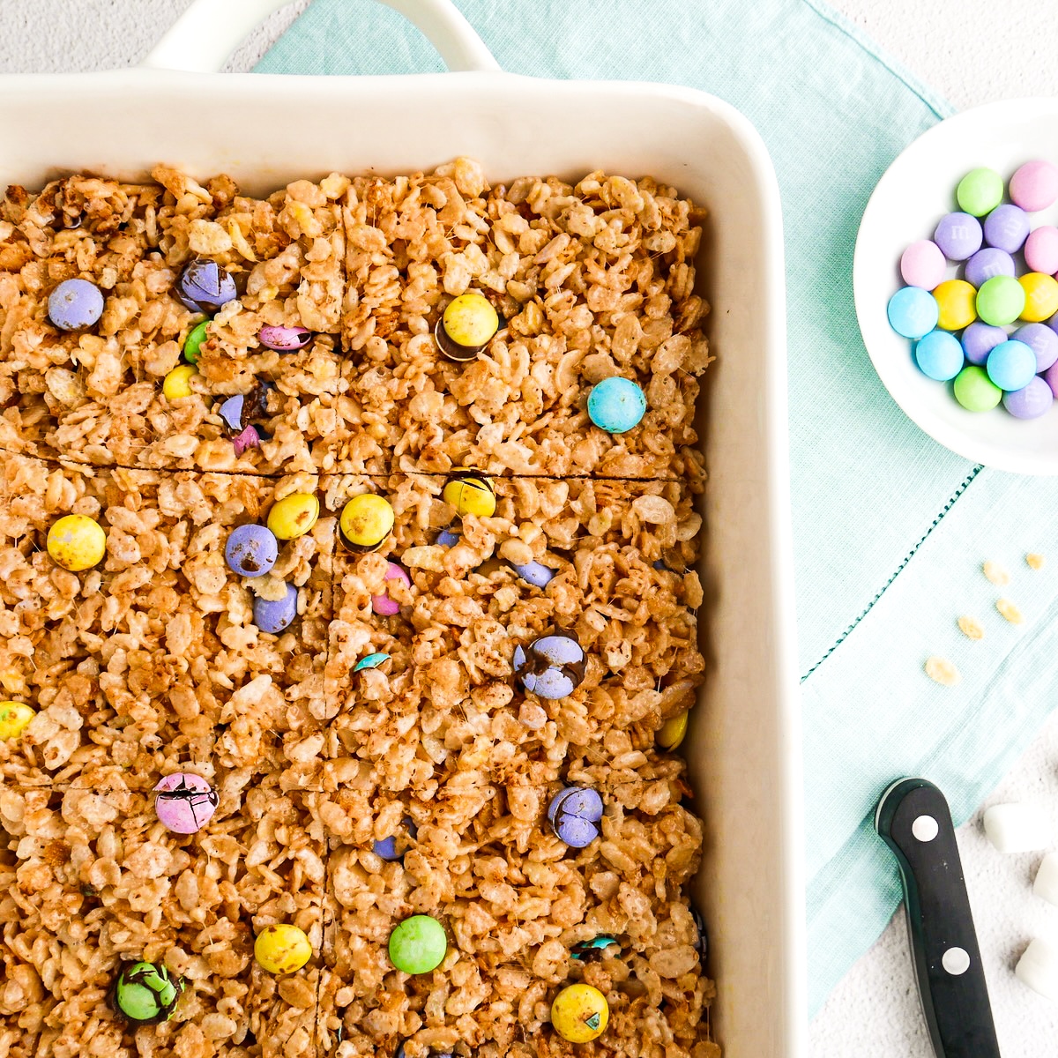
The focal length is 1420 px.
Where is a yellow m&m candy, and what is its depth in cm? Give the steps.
Position in the image: (466, 327)
Opposite edges: (448, 356), (486, 297)
Apparent size = √((486 − 448)² + (356 − 297)²) = 70 px
Real size ≈ 1.6 cm
Distance from the camera = focal length × real size ÷ apparent size = 1420 × 1.6 ÷ 70 = 32.5 cm
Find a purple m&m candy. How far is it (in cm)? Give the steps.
Position in the image: (550, 666)
Opposite edges: (514, 673), (584, 657)
Apparent size = √((584 − 514)² + (673 − 657)²) = 72 px
Real size ≈ 1.6 cm
Distance from the camera = focal length × real size ÷ apparent size = 1420 × 1.6 ÷ 72 = 31.6 cm
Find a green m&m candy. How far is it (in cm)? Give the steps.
Position in the image: (146, 994)
Opposite edges: (112, 1000), (182, 986)
Apparent size = √((182 − 112)² + (1000 − 986)²) = 71 px
Real size ≈ 1.5 cm
Distance from the camera = focal length × real size ÷ apparent size = 1420 × 1.5 ÷ 71 = 30.0 cm
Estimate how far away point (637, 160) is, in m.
0.323
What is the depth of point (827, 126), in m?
0.366
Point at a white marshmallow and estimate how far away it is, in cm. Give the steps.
Position in the image: (1017, 827)
Opposite edges: (985, 820), (1048, 835)
Apparent size = √((1048 − 985)² + (835 − 820)²) = 65 px
Real size ≈ 1.7 cm
Distance from the camera = focal length × real size ÷ apparent size = 1420 × 1.7 ÷ 65 = 37.1 cm
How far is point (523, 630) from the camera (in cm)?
31.7
